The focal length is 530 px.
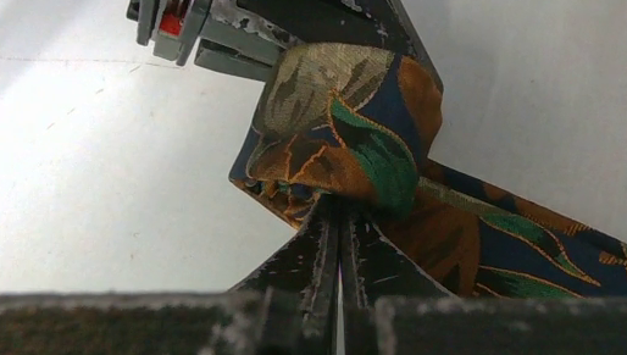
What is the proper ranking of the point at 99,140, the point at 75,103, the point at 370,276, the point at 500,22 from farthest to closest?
the point at 75,103
the point at 99,140
the point at 500,22
the point at 370,276

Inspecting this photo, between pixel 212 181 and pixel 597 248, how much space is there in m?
0.129

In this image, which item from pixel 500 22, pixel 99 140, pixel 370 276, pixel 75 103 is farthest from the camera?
pixel 75 103

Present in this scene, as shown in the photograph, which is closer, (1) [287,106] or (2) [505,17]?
(1) [287,106]

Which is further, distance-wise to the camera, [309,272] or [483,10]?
[483,10]

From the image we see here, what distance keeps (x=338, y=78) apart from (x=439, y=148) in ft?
0.209

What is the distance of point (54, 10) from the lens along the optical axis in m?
0.309

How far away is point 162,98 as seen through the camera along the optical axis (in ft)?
0.767

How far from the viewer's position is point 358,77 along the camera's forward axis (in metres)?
0.122

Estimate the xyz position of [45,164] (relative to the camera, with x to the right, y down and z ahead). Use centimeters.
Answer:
(-11.6, -0.6, 23.4)

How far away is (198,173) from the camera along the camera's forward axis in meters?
0.202

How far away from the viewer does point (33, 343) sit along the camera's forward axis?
0.034 metres

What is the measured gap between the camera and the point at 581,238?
13.5 cm

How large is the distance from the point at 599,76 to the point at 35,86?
0.257 meters

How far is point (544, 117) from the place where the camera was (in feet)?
0.548

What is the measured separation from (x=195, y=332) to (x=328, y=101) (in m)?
0.094

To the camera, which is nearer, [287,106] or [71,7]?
[287,106]

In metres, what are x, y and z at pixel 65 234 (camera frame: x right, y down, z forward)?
(-0.095, 0.022, 0.208)

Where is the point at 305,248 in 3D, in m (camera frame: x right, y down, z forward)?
(-0.001, 0.014, 0.103)

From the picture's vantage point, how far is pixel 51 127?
0.247 m

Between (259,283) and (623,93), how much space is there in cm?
14.0

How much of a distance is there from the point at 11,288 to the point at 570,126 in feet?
0.674

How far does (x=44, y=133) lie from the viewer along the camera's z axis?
247 millimetres
